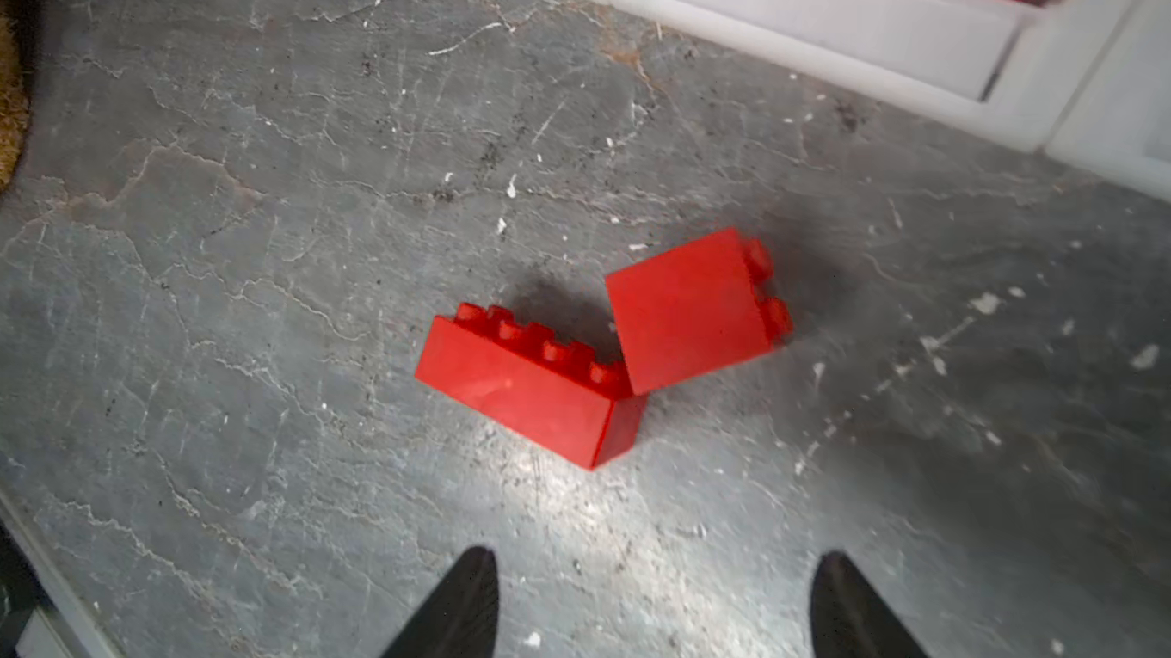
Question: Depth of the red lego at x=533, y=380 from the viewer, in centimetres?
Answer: 16.1

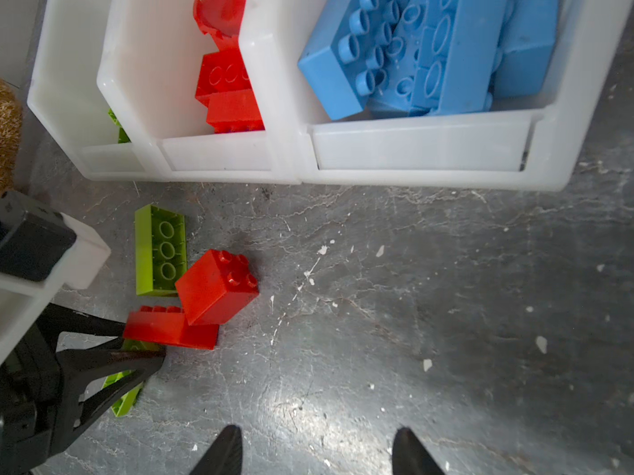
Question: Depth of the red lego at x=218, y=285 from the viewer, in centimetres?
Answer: 18.6

